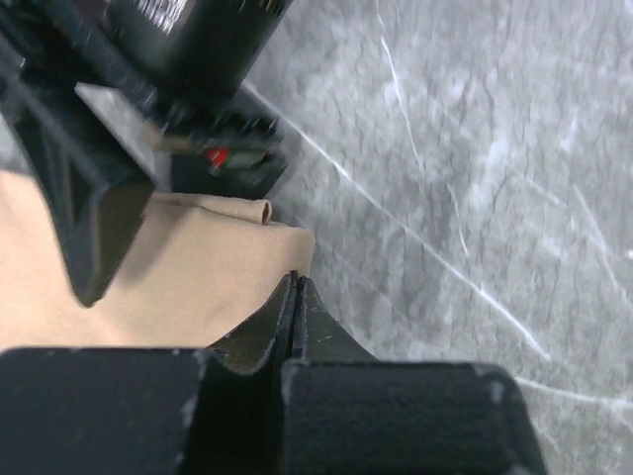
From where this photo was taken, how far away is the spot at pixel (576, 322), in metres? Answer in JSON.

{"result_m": 0.231}

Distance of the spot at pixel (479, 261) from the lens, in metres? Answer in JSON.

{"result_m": 0.234}

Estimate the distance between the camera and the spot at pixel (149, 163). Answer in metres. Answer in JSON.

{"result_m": 0.237}

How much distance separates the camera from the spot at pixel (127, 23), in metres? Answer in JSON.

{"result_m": 0.135}

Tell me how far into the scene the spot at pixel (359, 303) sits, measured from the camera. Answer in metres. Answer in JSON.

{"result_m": 0.229}

